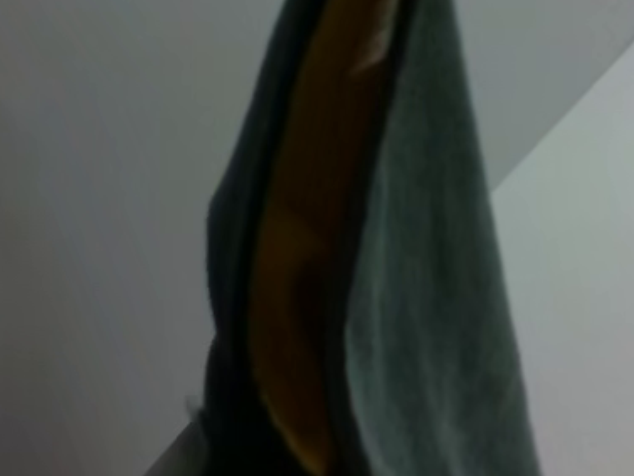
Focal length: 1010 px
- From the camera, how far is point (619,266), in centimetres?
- 56.7 centimetres
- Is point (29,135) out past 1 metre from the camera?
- no
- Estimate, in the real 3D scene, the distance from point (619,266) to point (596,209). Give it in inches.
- 1.7 inches
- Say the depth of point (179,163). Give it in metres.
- 0.609 metres
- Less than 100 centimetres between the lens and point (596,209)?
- yes
